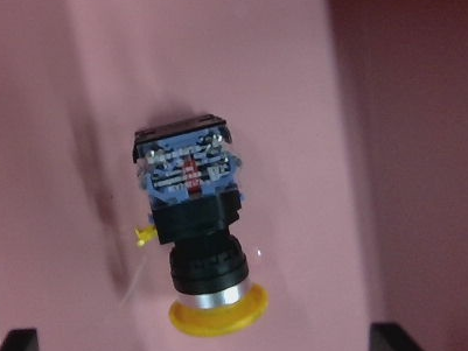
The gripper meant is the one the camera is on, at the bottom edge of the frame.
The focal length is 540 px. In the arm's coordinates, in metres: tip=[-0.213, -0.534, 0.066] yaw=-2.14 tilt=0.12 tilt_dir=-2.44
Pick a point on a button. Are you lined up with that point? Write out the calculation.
Button: at (198, 216)
Going straight down, the gripper lands at: (182, 289)
Error right in the image ≈ 0.006 m
Error up in the image ≈ 0.028 m
Image right, in the arm's axes = (cos(yaw), sin(yaw)) = (cos(-2.14), sin(-2.14)) = (-0.539, -0.842)
Image up, in the arm's axes = (-sin(yaw), cos(yaw)) = (0.842, -0.539)
Move = error right × image right + error up × image up = 0.006 × (-0.539, -0.842) + 0.028 × (0.842, -0.539) = (0.020, -0.020) m
New position = tip + move = (-0.213, -0.534) + (0.020, -0.020) = (-0.193, -0.554) m
Distance to move = √(0.020² + (-0.020)²) = 0.028 m
Lined up (within 0.02 m)? 0.028 ≥ 0.02, so no
